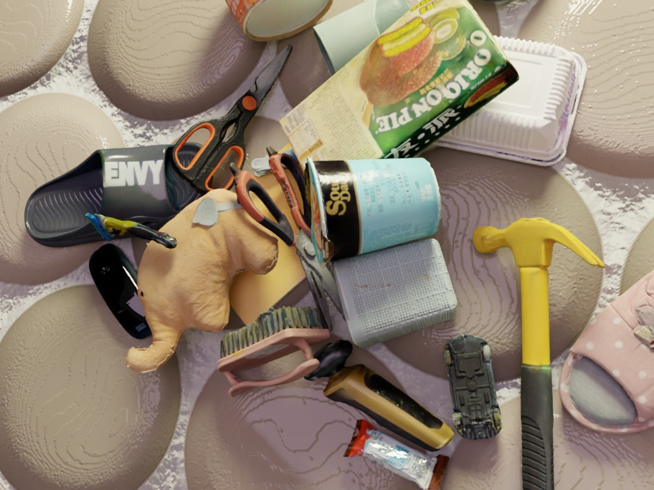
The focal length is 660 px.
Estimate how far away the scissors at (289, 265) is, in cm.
72.7
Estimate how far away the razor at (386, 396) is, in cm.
68.8
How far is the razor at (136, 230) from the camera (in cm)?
75.1
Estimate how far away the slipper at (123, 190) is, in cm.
81.2
